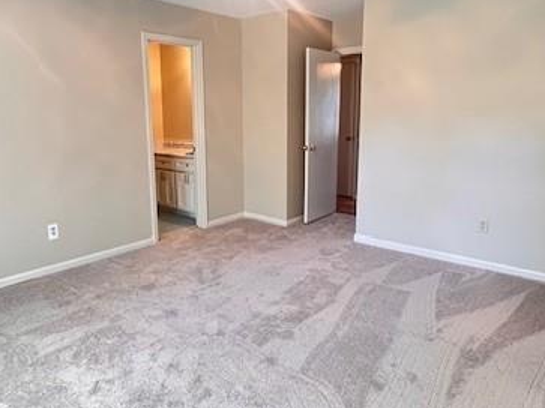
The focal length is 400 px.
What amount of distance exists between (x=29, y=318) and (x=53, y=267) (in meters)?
0.78

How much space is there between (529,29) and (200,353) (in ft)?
10.4

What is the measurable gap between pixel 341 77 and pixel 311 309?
3.87 meters

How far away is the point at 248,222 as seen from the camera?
15.8 ft

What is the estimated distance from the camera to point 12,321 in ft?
8.56

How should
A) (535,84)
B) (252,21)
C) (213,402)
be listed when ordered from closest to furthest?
(213,402) → (535,84) → (252,21)

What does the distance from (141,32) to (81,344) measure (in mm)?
2707

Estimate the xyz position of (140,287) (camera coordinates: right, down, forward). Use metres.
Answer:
(-1.02, 0.63, 3.11)

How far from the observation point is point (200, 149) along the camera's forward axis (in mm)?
4402

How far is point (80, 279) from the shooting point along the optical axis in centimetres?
323

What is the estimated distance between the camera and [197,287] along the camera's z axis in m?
3.11

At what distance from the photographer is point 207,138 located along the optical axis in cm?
441

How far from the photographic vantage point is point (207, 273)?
335 cm

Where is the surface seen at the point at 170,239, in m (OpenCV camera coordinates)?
(-1.07, 0.35, 4.21)

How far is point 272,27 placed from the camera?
433 cm

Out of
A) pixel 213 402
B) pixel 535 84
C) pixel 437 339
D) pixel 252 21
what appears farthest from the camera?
pixel 252 21

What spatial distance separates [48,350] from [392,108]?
3218 millimetres

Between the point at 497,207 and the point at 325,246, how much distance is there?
1.52 m

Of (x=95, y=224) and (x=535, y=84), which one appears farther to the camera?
(x=95, y=224)

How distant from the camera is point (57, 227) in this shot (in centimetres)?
335

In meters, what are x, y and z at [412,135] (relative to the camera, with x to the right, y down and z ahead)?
(1.24, -0.62, 3.61)

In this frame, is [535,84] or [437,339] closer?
[437,339]
